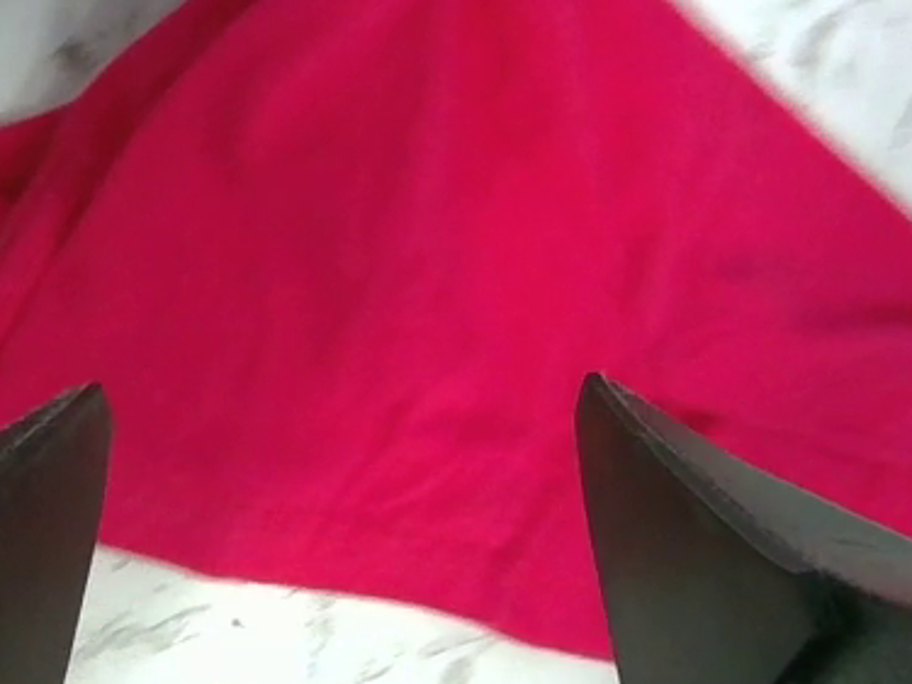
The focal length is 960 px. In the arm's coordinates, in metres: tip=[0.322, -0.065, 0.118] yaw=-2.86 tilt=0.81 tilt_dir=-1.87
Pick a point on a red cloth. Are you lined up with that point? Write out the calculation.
Red cloth: pixel (424, 171)
Going straight down, the gripper lands at: (148, 291)
Gap right in the image ≈ 0.077 m
Gap up in the image ≈ 0.025 m
Image right, in the arm's axes = (cos(yaw), sin(yaw)) = (cos(-2.86), sin(-2.86)) = (-0.961, -0.278)
Image up, in the arm's axes = (-sin(yaw), cos(yaw)) = (0.278, -0.961)
Move = gap right * image right + gap up * image up = 0.077 * (-0.961, -0.278) + 0.025 * (0.278, -0.961) = (-0.067, -0.045) m
New position = tip + move = (0.322, -0.065) + (-0.067, -0.045) = (0.255, -0.110) m
Length of the move = sqrt((-0.067)^2 + (-0.045)^2) = 0.081 m
Lined up (within 0.02 m)? 0.081 >= 0.02, so no
